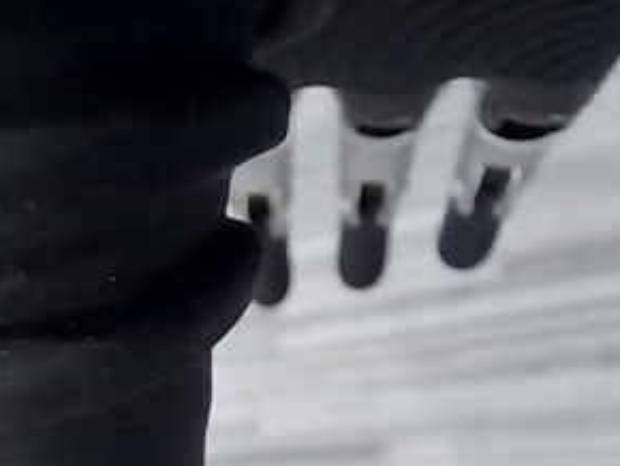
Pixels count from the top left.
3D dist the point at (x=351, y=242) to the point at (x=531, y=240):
474 millimeters
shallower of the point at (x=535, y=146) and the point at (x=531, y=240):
the point at (x=535, y=146)
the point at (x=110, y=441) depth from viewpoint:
57 millimeters
